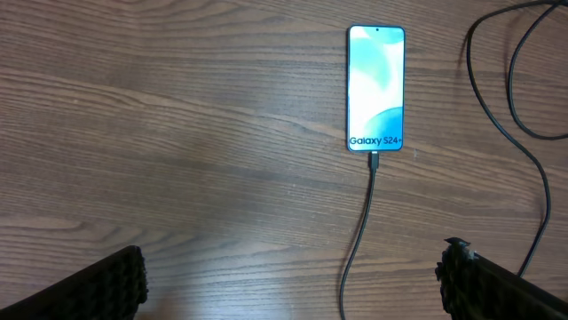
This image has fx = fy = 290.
Question: In the photo, does the phone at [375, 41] appear to the left of the hand? Answer yes or no.
Answer: no

Question: Along the tool's pointing axis, how far past the tip is the phone?
Answer: approximately 319 mm

